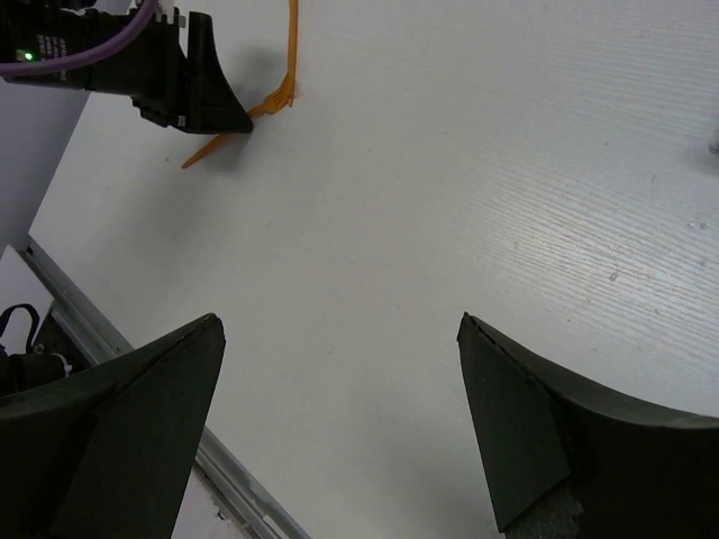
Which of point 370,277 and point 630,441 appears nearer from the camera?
point 630,441

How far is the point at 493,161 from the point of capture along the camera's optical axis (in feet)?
1.092

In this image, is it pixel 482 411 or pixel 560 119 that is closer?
pixel 482 411

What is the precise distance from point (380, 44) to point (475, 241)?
0.709 ft

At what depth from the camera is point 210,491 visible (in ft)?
1.331

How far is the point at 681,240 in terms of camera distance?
0.266 metres

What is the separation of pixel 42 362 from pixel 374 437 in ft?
1.362

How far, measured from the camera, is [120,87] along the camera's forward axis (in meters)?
0.358

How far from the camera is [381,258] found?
0.365 m

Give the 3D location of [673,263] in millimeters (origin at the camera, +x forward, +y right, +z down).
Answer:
(266, 192, -8)

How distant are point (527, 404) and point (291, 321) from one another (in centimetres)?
32.3

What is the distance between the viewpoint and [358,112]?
1.325 feet

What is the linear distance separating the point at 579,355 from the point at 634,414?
0.779 ft

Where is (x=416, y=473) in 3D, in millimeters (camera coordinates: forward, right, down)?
(319, 41, 144)

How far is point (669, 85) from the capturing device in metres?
0.284

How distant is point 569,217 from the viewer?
0.300m

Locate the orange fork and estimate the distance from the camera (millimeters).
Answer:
(208,149), 499 millimeters
